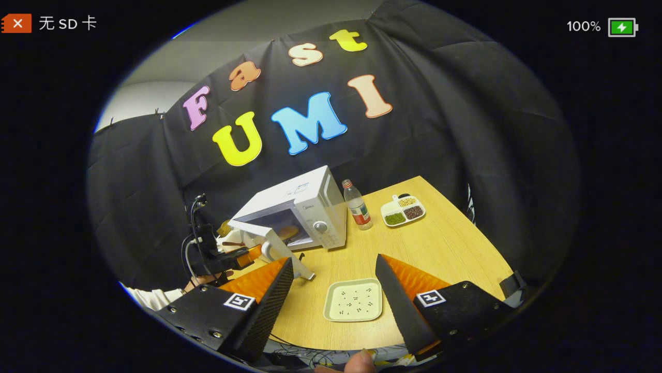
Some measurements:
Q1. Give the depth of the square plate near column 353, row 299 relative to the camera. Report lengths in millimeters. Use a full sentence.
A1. The estimated depth of the square plate near column 353, row 299 from the camera is 337 mm.

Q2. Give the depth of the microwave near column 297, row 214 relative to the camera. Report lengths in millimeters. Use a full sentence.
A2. The estimated depth of the microwave near column 297, row 214 from the camera is 535 mm.

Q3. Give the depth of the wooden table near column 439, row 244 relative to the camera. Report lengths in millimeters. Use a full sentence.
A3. The estimated depth of the wooden table near column 439, row 244 from the camera is 375 mm.

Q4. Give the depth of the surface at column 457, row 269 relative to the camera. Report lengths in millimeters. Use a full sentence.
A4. The estimated depth of the surface at column 457, row 269 from the camera is 272 mm.

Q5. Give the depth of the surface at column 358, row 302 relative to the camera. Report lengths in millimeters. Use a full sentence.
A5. The estimated depth of the surface at column 358, row 302 from the camera is 321 mm.

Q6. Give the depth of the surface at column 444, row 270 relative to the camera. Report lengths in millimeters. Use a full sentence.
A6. The estimated depth of the surface at column 444, row 270 from the camera is 293 mm.

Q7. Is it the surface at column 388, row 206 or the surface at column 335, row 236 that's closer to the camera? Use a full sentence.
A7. Between the surface at column 388, row 206 and the surface at column 335, row 236, the one closer to the camera is the surface at column 335, row 236.

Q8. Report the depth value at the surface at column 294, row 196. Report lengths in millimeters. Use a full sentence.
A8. The camera is separated from the surface at column 294, row 196 by 519 mm.

